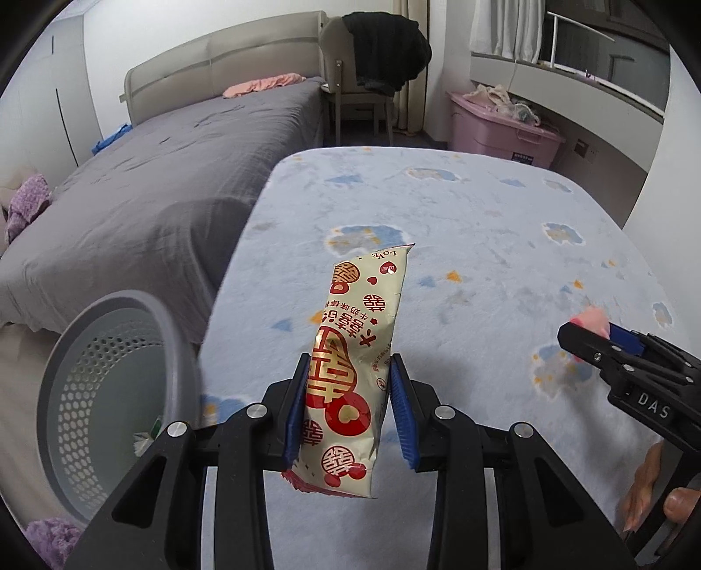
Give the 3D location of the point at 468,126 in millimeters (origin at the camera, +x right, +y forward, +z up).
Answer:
(577, 1044, 820)

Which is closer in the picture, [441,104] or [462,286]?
[462,286]

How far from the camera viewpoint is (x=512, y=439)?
0.061 m

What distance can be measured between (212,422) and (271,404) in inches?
4.78

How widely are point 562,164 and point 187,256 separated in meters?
1.586

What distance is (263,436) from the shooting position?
0.069 metres

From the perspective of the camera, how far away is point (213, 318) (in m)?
0.221

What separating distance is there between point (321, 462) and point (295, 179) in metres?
0.389

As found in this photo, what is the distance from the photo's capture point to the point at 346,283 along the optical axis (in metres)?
0.120

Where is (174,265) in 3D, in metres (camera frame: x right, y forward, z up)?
(-0.247, 0.317, 0.040)

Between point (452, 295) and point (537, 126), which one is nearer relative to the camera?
point (452, 295)

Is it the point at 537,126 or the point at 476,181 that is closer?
the point at 476,181

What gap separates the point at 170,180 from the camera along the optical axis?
1.164ft

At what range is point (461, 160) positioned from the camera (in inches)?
17.22

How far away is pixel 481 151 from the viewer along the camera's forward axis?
3.251 ft

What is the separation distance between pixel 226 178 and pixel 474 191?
14.87 inches

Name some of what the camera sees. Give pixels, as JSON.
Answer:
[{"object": "round grey plastic wastebasket", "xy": [109, 395]}]

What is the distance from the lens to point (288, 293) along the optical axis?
9.39 inches
